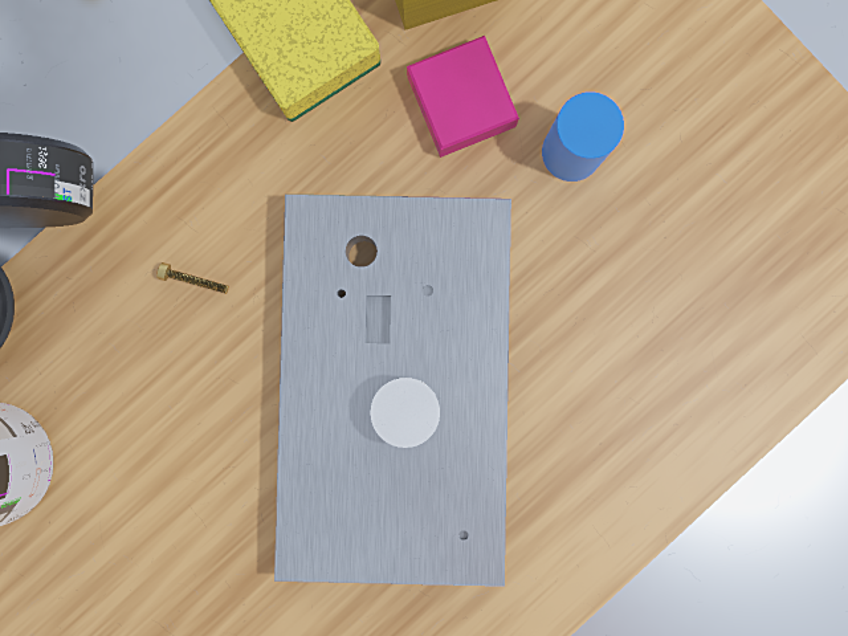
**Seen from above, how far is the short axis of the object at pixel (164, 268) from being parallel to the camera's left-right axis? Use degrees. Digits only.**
75

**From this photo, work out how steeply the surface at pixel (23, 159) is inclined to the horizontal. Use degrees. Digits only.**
33

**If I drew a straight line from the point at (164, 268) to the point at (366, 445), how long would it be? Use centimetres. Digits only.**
15

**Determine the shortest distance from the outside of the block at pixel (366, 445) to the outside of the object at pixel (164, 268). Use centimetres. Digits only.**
3

